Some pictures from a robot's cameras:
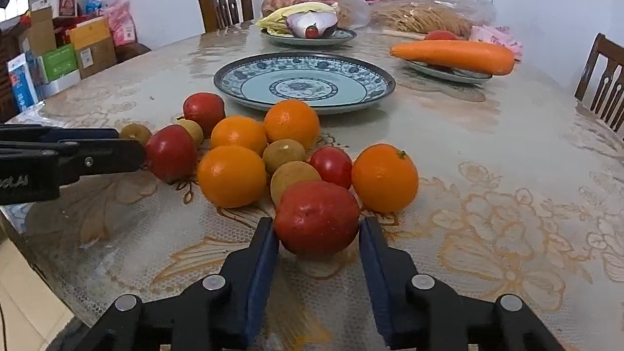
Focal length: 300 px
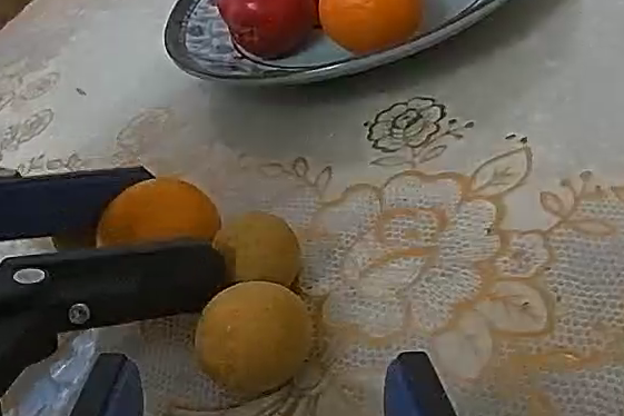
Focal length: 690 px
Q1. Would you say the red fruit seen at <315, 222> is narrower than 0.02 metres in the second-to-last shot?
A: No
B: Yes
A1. A: No

